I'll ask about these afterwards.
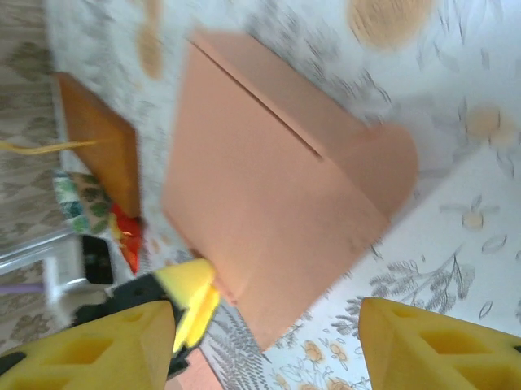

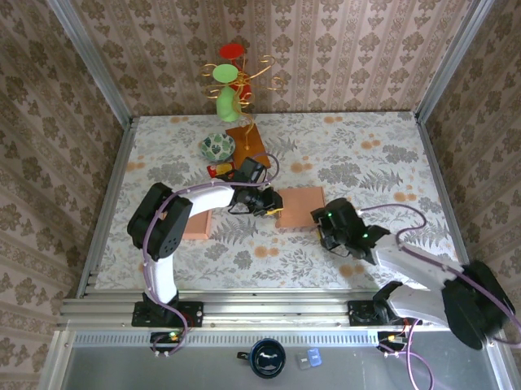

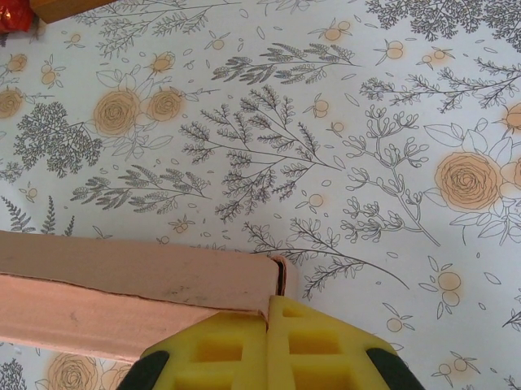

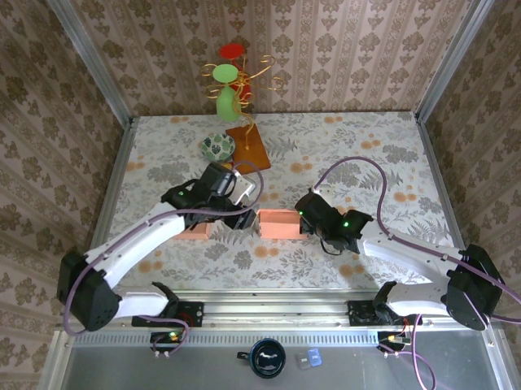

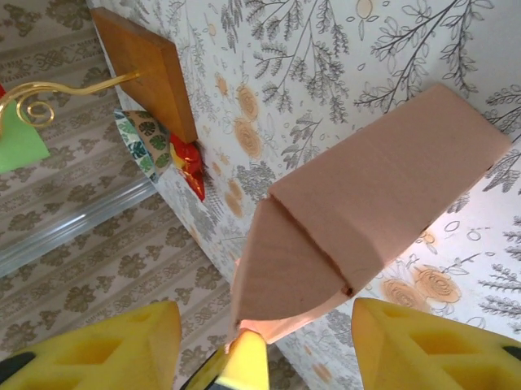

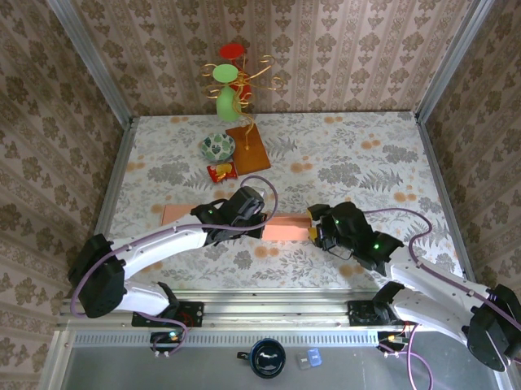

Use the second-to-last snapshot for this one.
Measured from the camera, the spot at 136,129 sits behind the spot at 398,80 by 10.7 in.
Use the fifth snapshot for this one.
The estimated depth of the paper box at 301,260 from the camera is 3.9 in.
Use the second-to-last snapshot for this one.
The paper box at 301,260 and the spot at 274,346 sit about 28.5 in from each other.
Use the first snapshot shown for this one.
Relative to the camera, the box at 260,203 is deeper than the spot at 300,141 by 1.3 in.
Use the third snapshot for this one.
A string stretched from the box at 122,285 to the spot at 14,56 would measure 11.7 in.
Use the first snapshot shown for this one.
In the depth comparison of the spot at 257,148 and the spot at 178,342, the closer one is the spot at 257,148.
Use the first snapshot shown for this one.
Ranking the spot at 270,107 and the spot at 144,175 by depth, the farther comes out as the spot at 144,175.
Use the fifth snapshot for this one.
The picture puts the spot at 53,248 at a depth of 31.6 in.
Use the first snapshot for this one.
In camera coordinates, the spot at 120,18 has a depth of 11.9 in.
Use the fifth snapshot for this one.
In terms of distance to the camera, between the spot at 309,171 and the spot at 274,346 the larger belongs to the spot at 274,346.
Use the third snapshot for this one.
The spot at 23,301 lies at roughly 4.4 in from the camera.
